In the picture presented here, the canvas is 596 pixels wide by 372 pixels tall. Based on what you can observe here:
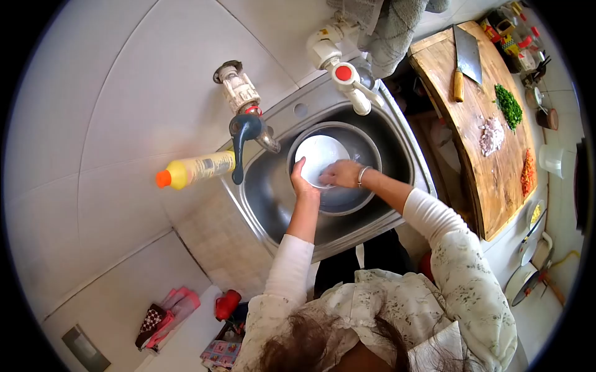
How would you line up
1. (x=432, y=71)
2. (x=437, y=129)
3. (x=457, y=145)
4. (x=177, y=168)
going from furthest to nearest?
(x=437, y=129) > (x=457, y=145) > (x=432, y=71) > (x=177, y=168)

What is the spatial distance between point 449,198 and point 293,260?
1.106 meters

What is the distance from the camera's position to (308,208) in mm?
447

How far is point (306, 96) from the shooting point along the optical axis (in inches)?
15.93

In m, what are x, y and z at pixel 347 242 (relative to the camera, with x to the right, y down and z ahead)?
(0.130, 0.144, 0.464)

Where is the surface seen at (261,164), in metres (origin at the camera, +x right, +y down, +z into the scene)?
(-0.102, -0.063, 0.540)

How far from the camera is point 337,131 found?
49.7 centimetres

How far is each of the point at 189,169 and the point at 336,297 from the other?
33.9cm

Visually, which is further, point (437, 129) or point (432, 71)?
point (437, 129)

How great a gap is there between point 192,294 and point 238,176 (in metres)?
1.681

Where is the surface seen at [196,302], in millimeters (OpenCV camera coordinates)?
(-858, 995, 1246)

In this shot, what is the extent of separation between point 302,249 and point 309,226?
5.7 centimetres

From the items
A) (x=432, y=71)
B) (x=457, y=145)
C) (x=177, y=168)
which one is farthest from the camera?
(x=457, y=145)

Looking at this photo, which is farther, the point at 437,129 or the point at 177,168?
the point at 437,129

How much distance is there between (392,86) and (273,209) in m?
0.888

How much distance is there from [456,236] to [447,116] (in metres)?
0.350

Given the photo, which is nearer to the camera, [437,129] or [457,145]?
[457,145]

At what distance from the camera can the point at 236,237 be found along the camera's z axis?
4.769 feet

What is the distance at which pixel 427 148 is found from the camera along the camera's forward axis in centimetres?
90.9

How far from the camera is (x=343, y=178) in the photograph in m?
0.421

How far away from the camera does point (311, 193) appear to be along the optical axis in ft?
1.520

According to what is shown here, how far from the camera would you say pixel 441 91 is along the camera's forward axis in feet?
1.131

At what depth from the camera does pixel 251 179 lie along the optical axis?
1.715 feet
